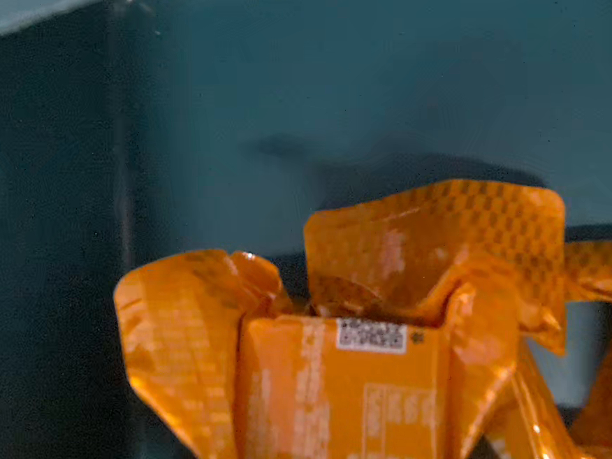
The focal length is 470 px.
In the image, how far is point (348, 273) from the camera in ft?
0.40

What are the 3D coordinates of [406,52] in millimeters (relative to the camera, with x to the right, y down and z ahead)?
(28, -46, 125)

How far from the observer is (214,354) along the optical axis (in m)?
0.09

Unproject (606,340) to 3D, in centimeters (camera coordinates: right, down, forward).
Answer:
(7.5, 2.6, 11.5)

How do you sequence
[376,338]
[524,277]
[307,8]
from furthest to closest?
[307,8] → [524,277] → [376,338]

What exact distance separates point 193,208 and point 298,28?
0.191 ft

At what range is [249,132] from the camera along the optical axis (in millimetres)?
137

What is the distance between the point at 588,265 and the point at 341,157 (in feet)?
0.22

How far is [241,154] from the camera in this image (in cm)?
13.8

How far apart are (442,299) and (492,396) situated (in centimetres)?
1.8

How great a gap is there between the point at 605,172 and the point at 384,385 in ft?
0.26

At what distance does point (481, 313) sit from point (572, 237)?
0.05 metres

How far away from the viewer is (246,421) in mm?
85

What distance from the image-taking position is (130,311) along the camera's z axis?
8.9 cm

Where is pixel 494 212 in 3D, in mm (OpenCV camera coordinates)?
(47, -4, 112)

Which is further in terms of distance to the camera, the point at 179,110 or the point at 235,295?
the point at 179,110

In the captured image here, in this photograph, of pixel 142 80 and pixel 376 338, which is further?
pixel 142 80

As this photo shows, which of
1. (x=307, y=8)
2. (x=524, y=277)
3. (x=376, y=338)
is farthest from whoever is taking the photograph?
(x=307, y=8)

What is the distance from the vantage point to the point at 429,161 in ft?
0.41

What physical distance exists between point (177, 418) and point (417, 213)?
0.07 metres

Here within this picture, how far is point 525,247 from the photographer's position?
110 mm

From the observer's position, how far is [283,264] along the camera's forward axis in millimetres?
135
